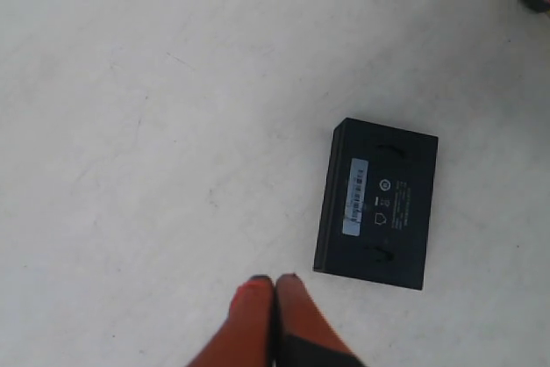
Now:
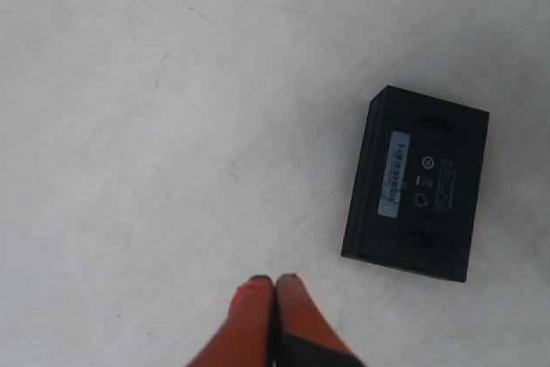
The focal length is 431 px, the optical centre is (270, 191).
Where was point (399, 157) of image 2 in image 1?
[359, 181]
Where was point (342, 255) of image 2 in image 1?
[314, 270]
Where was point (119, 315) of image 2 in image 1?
[113, 336]
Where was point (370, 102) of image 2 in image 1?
[333, 131]
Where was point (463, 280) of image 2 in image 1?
[420, 288]
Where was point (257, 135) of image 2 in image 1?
[233, 165]
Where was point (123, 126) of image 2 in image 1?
[110, 163]
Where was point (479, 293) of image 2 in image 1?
[437, 298]
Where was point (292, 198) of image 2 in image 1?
[267, 221]
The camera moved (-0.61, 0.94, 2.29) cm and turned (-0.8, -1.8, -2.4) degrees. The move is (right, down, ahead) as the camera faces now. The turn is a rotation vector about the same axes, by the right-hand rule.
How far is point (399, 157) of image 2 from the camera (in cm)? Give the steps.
In image 1: (359, 181)
Lens distortion: small
Corrected for the turn = (359, 181) rotated by (0.8, 1.8, 2.4) degrees = (374, 179)
Disparity in x = 374 − 399 = -25 px
Pixels from centre = 374 − 270 = 104 px
Depth = (focal length × move right − pixels from centre × move ahead) ÷ disparity = (431 × (-0.61) − 104 × 2.29) ÷ (-25) = (-262.91 − 238.16) ÷ (-25) = -501.07 ÷ (-25) = 20.0 cm
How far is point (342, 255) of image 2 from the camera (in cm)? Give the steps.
In image 1: (314, 270)
Lens distortion: small
Corrected for the turn = (314, 270) rotated by (0.8, 1.8, 2.4) degrees = (324, 266)
Disparity in x = 324 − 342 = -18 px
Pixels from centre = 324 − 270 = 54 px
Depth = (focal length × move right − pixels from centre × move ahead) ÷ disparity = (431 × (-0.61) − 54 × 2.29) ÷ (-18) = (-262.91 − 123.66) ÷ (-18) = -386.57 ÷ (-18) = 21.5 cm
